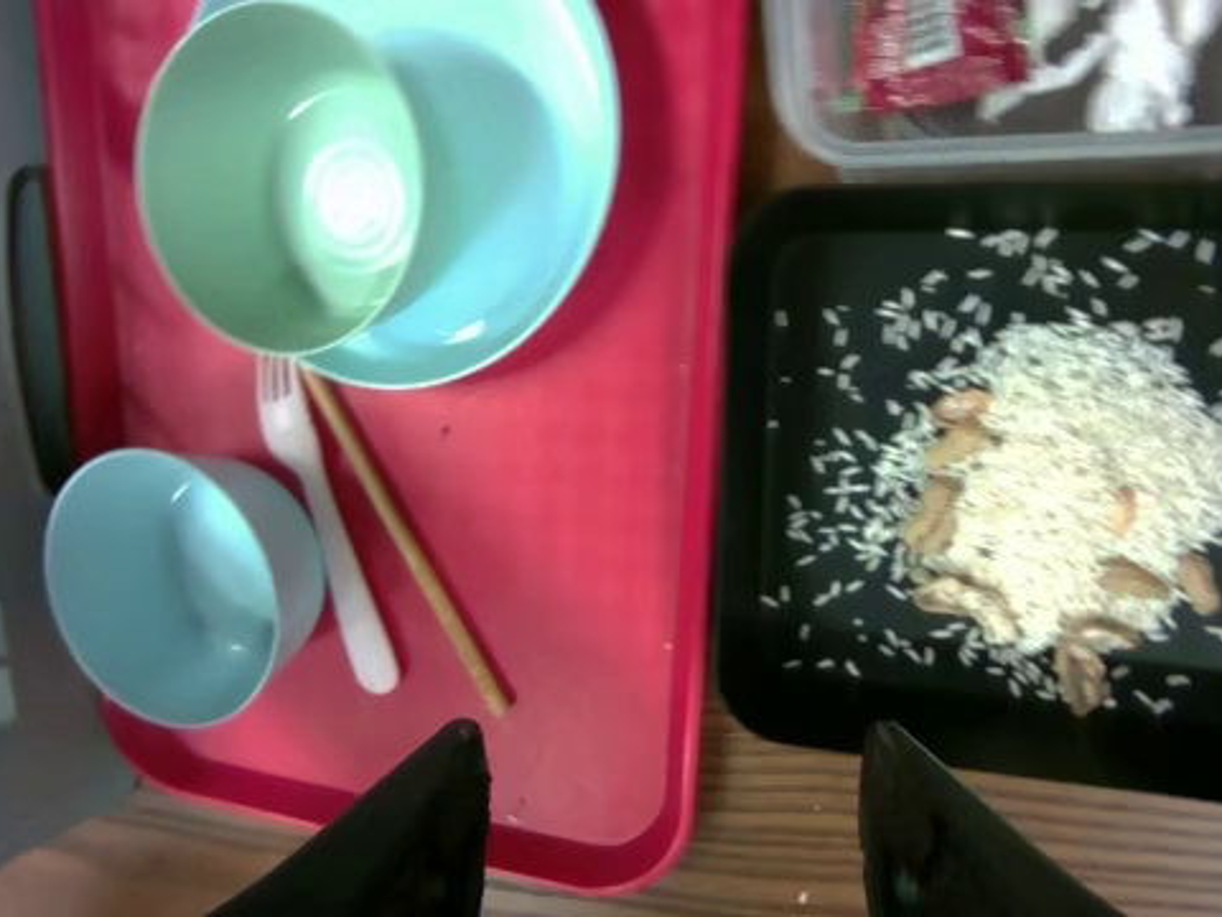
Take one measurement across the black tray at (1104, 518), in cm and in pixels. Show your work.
Real size ≈ 19.6 cm
Endpoints: (1104, 187), (1104, 785)
Size in pixels = 785 - 187 = 598 px
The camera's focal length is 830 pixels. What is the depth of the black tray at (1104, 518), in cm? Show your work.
Depth = focal length × real size / size in pixels = 830 × 19.6 / 598 = 27.2 cm
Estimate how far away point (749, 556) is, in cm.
30.6
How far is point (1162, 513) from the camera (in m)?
0.28
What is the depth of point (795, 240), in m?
0.29
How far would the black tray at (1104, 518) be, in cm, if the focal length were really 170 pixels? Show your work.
Depth = focal length × real size / size in pixels = 170 × 19.6 / 598 = 5.6 cm
